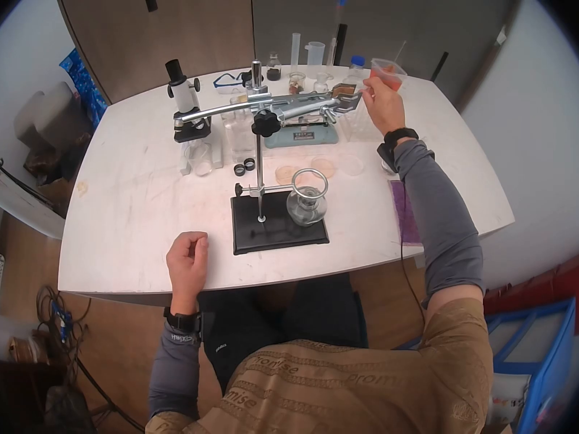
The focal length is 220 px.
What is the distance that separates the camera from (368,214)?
48.7cm

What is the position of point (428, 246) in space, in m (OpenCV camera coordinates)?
(0.229, 0.047, 0.312)

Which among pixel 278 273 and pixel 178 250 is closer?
pixel 178 250

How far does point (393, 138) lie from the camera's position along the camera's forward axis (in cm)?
37.1

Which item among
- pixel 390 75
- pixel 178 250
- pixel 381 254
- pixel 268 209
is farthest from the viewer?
pixel 390 75

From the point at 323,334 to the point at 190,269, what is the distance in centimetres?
40.7

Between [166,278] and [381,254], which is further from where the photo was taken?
[381,254]

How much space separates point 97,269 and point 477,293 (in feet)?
2.492

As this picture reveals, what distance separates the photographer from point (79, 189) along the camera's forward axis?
0.489 m

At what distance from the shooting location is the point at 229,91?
0.636 metres

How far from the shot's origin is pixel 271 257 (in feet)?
1.452

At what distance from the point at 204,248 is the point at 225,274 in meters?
0.070

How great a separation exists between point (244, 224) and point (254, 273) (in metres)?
0.166

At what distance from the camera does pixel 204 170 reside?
0.510 metres

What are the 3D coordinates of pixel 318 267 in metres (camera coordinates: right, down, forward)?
(0.060, 0.101, 0.440)

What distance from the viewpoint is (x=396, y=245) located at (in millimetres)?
467

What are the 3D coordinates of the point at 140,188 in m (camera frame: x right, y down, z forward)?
(-0.399, -0.079, 0.495)

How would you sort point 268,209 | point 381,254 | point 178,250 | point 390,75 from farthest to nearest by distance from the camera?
point 390,75 → point 268,209 → point 381,254 → point 178,250

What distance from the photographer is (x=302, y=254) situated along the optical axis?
44.6 cm

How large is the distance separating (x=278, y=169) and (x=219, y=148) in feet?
0.527

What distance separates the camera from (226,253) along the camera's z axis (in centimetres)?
43.6

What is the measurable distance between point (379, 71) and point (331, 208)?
1.795 ft
